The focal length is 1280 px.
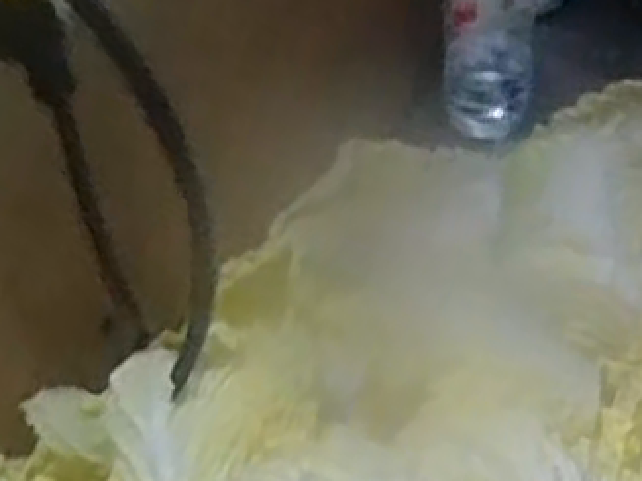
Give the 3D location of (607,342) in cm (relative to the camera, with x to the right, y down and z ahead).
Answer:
(17.5, 6.3, 76.8)

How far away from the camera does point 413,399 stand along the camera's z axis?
0.67m

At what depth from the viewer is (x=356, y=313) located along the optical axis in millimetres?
680

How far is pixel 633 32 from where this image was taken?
1012 mm

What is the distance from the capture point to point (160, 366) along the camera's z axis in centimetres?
65.1

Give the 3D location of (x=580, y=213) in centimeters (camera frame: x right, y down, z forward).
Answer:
(15.7, -1.6, 76.1)

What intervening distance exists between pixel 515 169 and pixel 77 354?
1.027 feet

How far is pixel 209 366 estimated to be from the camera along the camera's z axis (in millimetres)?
649

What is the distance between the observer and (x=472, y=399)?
0.67 m

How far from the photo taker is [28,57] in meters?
0.54

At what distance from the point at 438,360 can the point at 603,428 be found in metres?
0.10

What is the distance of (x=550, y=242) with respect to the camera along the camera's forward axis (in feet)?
2.48

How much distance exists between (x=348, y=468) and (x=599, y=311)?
0.991 ft

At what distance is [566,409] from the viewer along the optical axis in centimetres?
68.8

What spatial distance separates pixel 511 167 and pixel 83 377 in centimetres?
31.6

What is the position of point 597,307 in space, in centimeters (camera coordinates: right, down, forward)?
(16.8, 4.1, 76.2)
